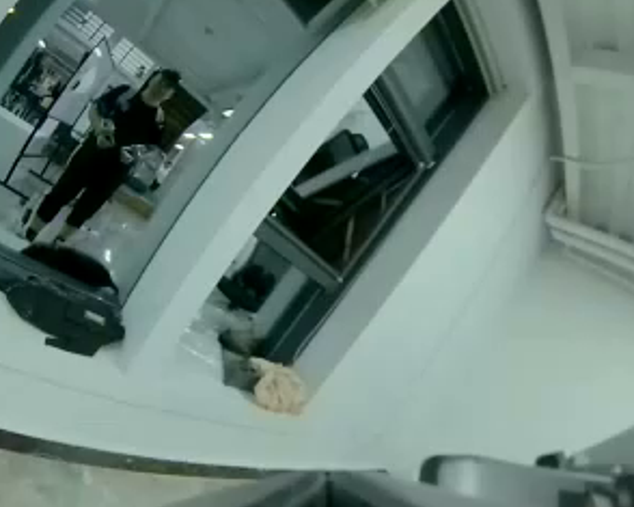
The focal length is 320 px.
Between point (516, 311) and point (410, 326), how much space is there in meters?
1.427

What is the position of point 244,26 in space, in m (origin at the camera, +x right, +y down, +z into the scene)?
(-0.727, -2.375, 3.089)

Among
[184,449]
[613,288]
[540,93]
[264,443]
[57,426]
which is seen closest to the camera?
[57,426]

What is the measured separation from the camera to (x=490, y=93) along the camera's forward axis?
1.681m

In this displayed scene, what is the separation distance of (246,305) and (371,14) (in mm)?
2151

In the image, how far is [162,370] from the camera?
3.135ft

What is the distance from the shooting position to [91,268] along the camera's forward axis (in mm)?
1101

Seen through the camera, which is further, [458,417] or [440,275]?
[458,417]

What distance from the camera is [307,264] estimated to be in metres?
1.464

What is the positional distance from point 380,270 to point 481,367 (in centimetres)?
158.5

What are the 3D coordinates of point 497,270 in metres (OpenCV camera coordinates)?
(1.215, 0.088, 2.042)

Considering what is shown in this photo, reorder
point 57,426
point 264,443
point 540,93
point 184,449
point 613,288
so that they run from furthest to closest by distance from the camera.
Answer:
1. point 613,288
2. point 540,93
3. point 264,443
4. point 184,449
5. point 57,426

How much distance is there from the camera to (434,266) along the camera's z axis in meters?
1.544

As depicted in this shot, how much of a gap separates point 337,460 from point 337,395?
0.671m

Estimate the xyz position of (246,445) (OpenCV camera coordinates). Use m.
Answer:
(-0.309, 0.827, 1.230)

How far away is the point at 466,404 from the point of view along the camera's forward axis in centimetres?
228.8

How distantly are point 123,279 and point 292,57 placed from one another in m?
1.129

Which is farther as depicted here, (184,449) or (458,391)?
(458,391)

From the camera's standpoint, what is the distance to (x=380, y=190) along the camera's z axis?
1.717 meters

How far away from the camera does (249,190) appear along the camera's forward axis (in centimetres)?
88.4

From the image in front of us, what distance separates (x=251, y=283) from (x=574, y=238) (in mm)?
2646

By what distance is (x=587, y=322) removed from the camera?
2.061m
